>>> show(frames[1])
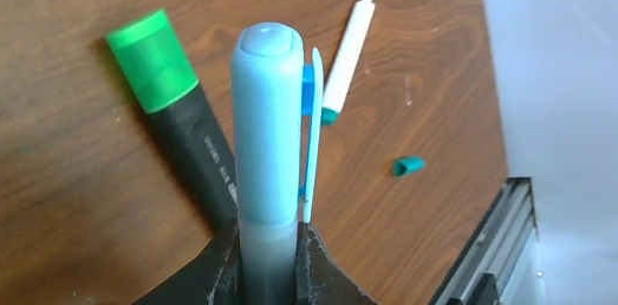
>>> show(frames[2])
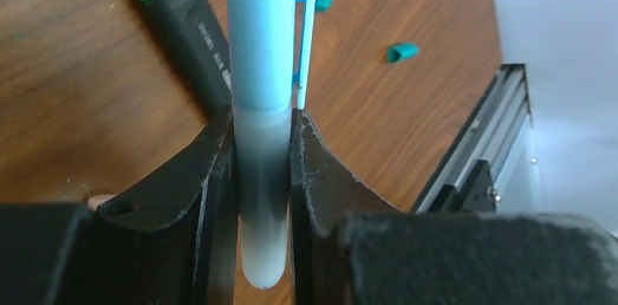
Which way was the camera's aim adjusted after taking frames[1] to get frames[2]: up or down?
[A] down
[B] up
A
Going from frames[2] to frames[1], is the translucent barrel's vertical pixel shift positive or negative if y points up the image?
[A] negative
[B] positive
A
